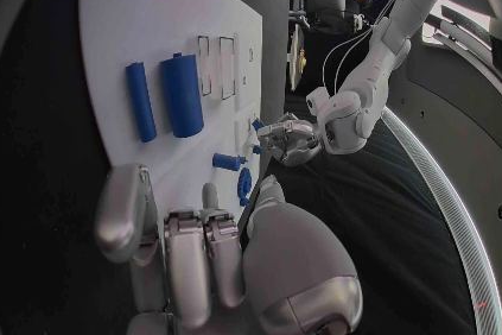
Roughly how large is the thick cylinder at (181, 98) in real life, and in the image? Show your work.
Actual size ≈ 6.0 cm
Opposite edges: (176, 53), (187, 137)
Size in the image = √((187 - 176)² + (137 - 53)²) = 85 px
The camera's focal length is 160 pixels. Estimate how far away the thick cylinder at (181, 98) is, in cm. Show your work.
Distance from the camera = focal length × actual size / size in the image = 160 × 6.0 / 85 = 11.3 cm
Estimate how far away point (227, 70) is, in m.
0.193
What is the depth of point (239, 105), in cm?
27.1
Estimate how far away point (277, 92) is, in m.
0.582
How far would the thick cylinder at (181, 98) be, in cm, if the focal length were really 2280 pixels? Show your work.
Distance from the camera = focal length × actual size / size in the image = 2280 × 6.0 / 85 = 160.9 cm
